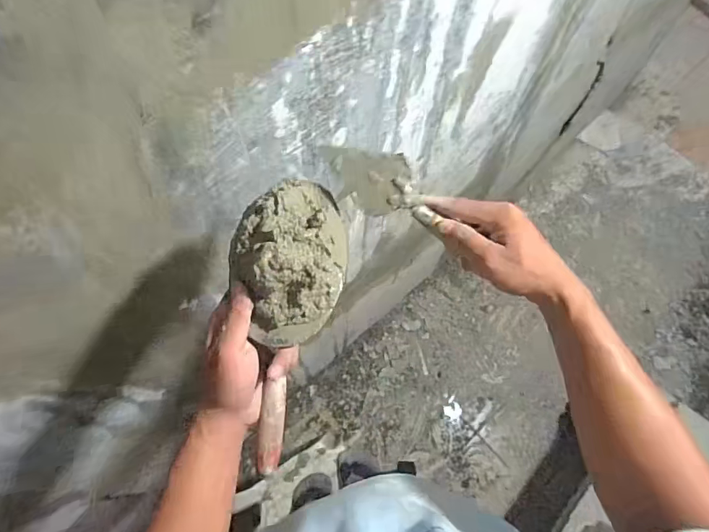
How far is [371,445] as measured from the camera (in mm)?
1797

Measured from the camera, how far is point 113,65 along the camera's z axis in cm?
34.6

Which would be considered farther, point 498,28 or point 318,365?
point 318,365

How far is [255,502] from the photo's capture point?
1.347 metres

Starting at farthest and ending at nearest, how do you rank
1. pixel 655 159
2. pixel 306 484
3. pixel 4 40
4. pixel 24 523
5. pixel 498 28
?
pixel 655 159 > pixel 306 484 > pixel 24 523 > pixel 498 28 > pixel 4 40

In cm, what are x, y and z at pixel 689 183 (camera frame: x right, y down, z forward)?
(163.0, -39.8, 222.5)

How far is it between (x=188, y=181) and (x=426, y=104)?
456 mm

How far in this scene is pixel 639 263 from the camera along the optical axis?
206.0cm

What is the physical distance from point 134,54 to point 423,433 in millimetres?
1727

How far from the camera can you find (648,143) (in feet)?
7.323

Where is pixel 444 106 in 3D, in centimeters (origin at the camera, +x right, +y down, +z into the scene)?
(16.7, -29.7, 85.3)

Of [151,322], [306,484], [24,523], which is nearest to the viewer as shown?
[151,322]

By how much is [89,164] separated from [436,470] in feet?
5.570

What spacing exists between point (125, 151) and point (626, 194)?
2445 mm

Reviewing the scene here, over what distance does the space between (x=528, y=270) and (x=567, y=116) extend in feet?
5.824

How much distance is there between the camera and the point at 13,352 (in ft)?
1.583

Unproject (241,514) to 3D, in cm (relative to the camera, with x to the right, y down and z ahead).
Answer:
(-32.8, 72.3, 133.2)

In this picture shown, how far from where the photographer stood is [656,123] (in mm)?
2207

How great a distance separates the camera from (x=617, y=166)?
2.247m

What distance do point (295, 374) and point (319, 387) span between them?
9.26 inches

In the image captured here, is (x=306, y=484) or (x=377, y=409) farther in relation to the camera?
(x=377, y=409)

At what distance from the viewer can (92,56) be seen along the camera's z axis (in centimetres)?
33.2

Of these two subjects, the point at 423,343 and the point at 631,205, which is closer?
the point at 423,343
